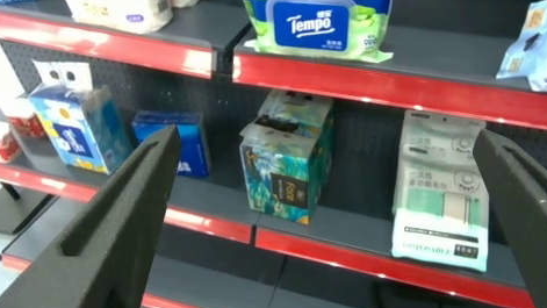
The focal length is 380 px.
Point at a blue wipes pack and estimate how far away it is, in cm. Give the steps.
Position in the image: (318, 16)
Edge pixels: (247, 10), (388, 16)
Size in pixels = sqrt((388 - 247)^2 + (16 - 10)^2) = 141 px
Actual size ≈ 18.0 cm
Depth = focal length * actual size / size in pixels = 380 * 18.0 / 141 = 48.5 cm
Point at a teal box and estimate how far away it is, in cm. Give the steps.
Position in the image: (78, 115)
Edge pixels: (51, 141), (115, 109)
Size in pixels = sqrt((115 - 51)^2 + (141 - 109)^2) = 72 px
Actual size ≈ 14.8 cm
Depth = focal length * actual size / size in pixels = 380 * 14.8 / 72 = 78.1 cm
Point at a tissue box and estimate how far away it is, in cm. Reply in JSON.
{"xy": [151, 121], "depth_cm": 77.0}
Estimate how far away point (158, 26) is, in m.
0.552
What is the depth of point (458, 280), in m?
0.709
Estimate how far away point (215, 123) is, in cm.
98.4
